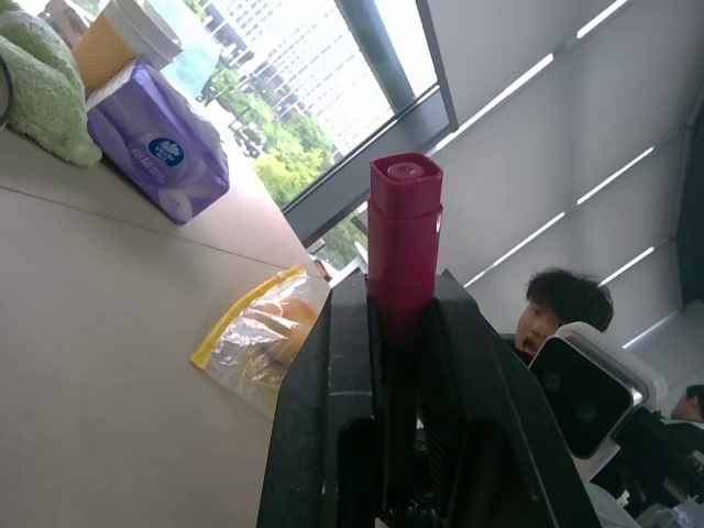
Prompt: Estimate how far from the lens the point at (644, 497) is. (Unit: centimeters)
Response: 15.6

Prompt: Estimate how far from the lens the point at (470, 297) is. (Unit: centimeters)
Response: 8.1

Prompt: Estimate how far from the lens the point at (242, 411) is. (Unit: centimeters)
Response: 29.1

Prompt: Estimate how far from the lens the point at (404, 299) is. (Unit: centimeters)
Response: 7.8

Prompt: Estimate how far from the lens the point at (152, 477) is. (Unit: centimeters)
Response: 19.4

